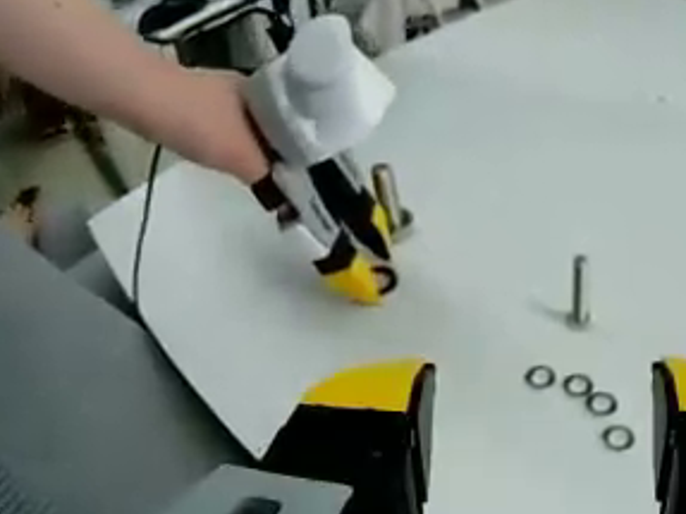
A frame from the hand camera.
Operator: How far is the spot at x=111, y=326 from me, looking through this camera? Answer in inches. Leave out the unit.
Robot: 17.3
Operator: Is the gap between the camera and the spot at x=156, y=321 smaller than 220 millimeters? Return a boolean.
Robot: False
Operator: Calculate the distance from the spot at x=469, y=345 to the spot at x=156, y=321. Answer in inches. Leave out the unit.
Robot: 10.8
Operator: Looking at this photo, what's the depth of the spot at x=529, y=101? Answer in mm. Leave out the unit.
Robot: 590
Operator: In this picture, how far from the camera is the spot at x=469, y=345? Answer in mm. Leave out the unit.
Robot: 336
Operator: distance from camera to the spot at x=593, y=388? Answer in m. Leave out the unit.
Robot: 0.279
